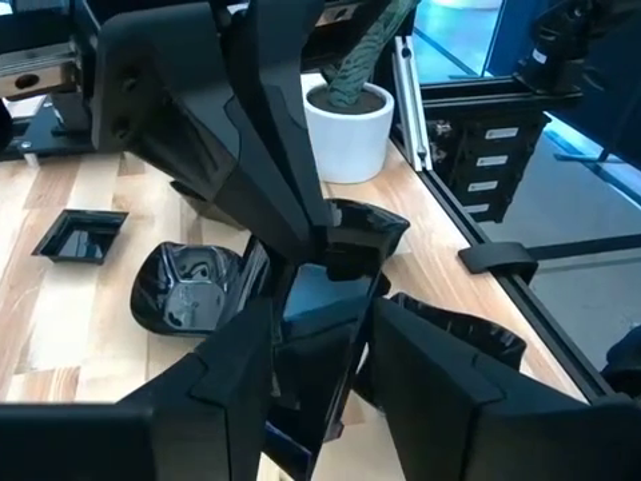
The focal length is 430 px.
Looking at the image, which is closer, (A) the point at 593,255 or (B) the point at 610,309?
(B) the point at 610,309

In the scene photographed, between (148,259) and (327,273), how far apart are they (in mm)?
236

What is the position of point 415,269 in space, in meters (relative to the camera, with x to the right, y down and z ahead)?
(0.078, 0.024, 0.368)

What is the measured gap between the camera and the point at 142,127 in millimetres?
136

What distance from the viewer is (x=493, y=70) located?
9.884 feet

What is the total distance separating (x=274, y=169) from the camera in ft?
0.419

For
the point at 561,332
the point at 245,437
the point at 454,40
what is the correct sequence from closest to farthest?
1. the point at 245,437
2. the point at 561,332
3. the point at 454,40

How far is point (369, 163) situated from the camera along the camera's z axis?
457 mm

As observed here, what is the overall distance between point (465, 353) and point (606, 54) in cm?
269.9

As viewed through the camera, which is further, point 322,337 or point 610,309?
point 610,309

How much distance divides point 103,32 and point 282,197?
0.061 m

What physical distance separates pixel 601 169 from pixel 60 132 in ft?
7.921

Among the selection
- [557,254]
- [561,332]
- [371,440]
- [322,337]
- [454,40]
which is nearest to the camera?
[322,337]

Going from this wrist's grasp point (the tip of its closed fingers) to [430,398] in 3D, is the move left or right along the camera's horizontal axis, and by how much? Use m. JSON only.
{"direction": "right", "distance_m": 0.018}

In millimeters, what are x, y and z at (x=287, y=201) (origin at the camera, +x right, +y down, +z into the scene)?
(-10, -12, 128)

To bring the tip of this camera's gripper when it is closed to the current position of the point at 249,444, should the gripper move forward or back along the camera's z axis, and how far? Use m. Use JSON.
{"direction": "back", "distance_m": 0.035}

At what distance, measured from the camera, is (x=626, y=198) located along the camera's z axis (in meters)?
2.036

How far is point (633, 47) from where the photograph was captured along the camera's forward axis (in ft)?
6.822

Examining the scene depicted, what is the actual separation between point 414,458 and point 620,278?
1871 millimetres

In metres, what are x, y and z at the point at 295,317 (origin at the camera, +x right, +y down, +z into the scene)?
(-0.008, 0.023, 0.129)

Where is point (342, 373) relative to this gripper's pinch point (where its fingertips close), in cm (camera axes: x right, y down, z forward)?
(0.5, 1.7, 1.1)

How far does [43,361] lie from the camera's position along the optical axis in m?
0.280

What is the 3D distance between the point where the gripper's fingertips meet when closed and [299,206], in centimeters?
3.7

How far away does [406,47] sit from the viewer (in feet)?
1.631

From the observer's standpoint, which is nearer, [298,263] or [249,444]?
[249,444]

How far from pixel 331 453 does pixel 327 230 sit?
0.172 metres

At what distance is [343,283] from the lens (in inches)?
5.13
